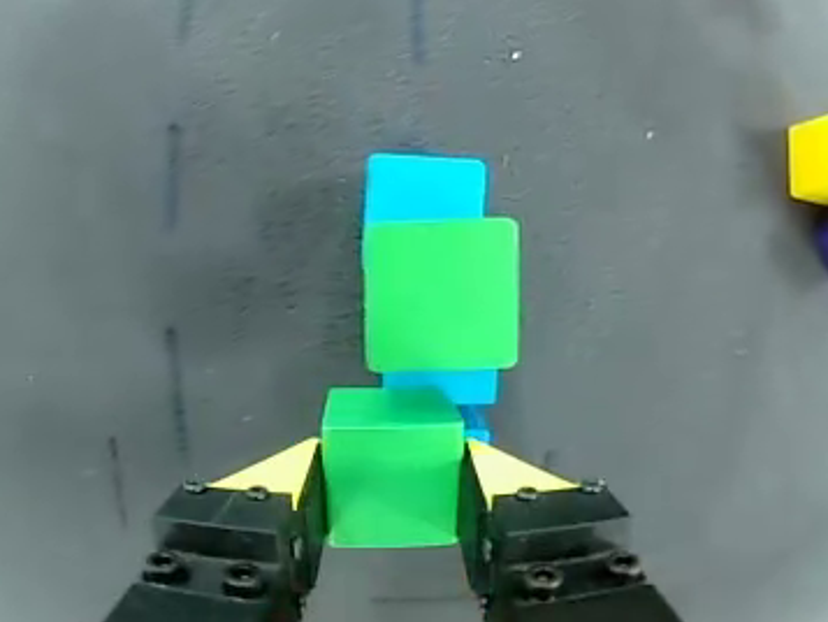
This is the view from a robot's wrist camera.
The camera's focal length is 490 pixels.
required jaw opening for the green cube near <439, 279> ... 3.0 cm
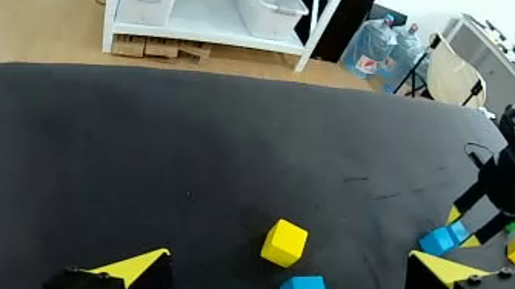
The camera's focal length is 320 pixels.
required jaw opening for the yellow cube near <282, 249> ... 3.5 cm
